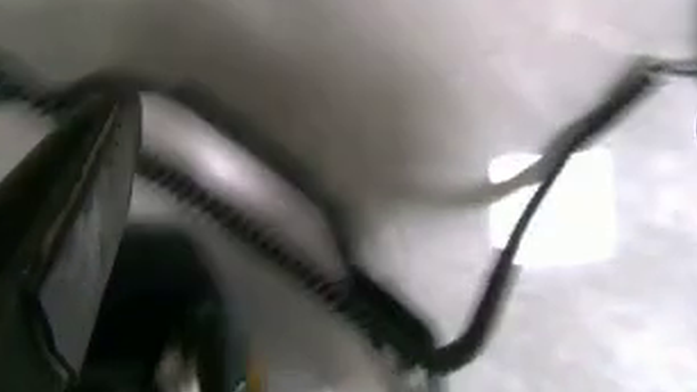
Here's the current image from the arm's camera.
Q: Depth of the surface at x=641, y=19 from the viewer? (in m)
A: 0.707 metres.
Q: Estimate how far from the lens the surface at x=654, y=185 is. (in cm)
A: 75.2 centimetres.
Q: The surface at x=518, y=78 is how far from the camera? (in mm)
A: 732 millimetres.
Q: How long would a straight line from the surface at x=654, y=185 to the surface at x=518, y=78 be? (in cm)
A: 18.0 centimetres.
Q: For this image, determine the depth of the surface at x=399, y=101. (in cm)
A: 74.9 centimetres.
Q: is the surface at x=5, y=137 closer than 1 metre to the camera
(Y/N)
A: Y.
